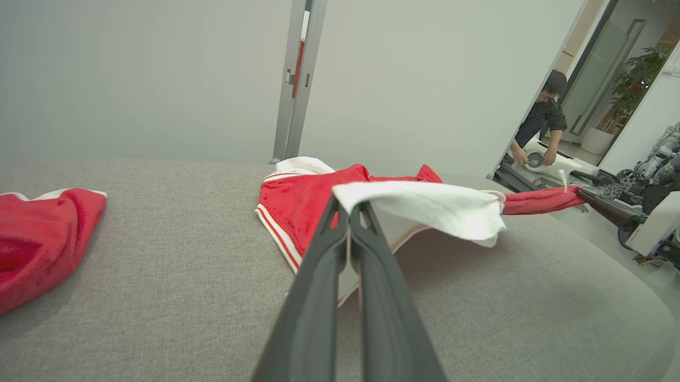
- How much farther from the viewer is the surface at [133, 14] than the surface at [152, 273]? Answer in a sentence.
- The gap is 0.279 metres.
- Determine whether the surface at [125, 116] is positioned farther from the camera than the surface at [120, 233]. (Y/N)
- Y
- Please tell me whether the surface at [603, 353] or the surface at [481, 123] is farther from the camera. Answer in a sentence.
- It would be the surface at [481, 123].
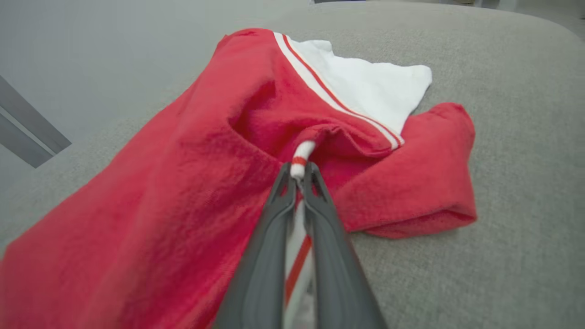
- Determine whether the surface at [309, 54] is positioned farther from the camera than the surface at [522, 302]. (Y/N)
- Y
- Please tell me whether the surface at [374, 181] or the surface at [436, 69] is farther from the camera. Answer in a sentence.
- It would be the surface at [436, 69].
